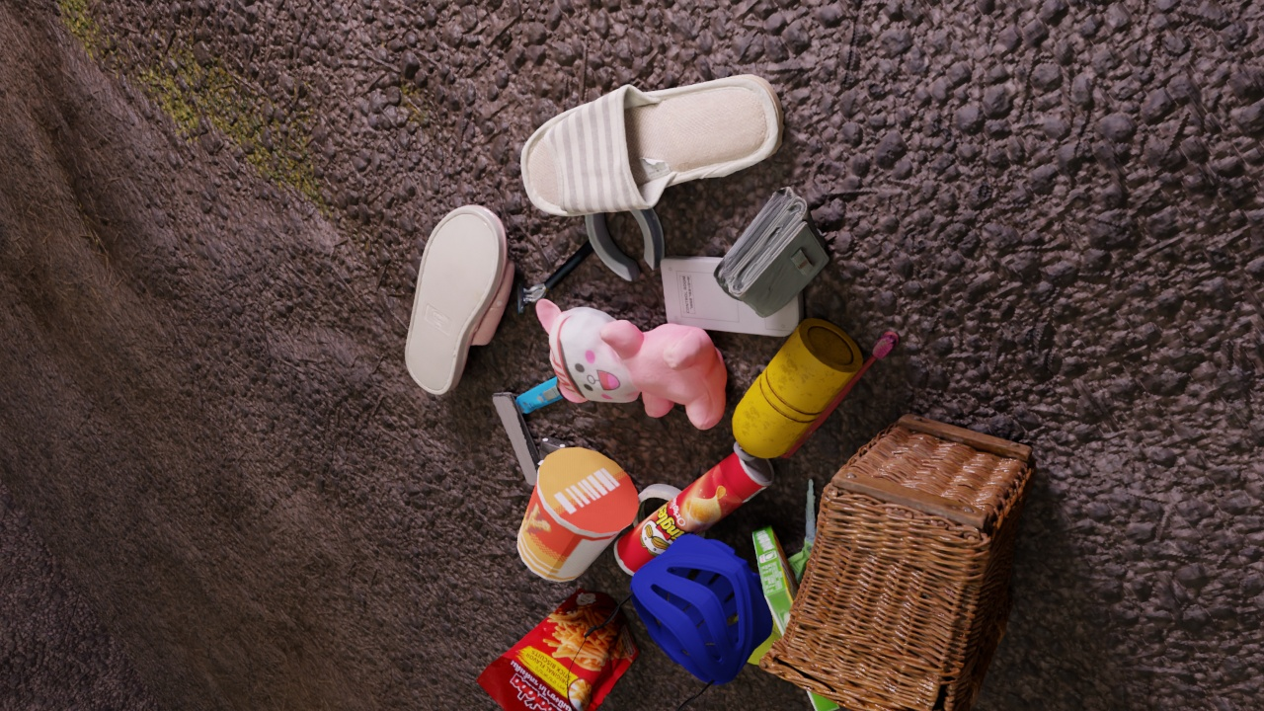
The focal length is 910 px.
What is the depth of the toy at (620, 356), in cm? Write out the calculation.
Opposite edges: (549, 348), (726, 384)
Real span across the view ≈ 19.2 cm
Span in the image = √((726 - 549)² + (384 - 348)²) = 181 px
Distance = focal length · real span / span in the image = 910 · 19.2 / 181 = 96.5 cm
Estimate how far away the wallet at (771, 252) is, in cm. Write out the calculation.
Opposite edges: (805, 200), (730, 296)
Real span across the view ≈ 10.6 cm
Span in the image = √((805 - 730)² + (296 - 200)²) = 122 px
Distance = focal length · real span / span in the image = 910 · 10.6 / 122 = 79.1 cm
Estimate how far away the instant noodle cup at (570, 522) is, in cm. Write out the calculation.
Opposite edges: (598, 451), (557, 582)
Real span across the view ≈ 16.4 cm
Span in the image = √((598 - 557)² + (582 - 451)²) = 137 px
Distance = focal length · real span / span in the image = 910 · 16.4 / 137 = 108.9 cm
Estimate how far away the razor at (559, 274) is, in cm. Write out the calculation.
Opposite edges: (516, 302), (592, 248)
Real span across the view ≈ 10.4 cm
Span in the image = √((592 - 516)² + (302 - 248)²) = 93 px
Distance = focal length · real span / span in the image = 910 · 10.4 / 93 = 101.8 cm
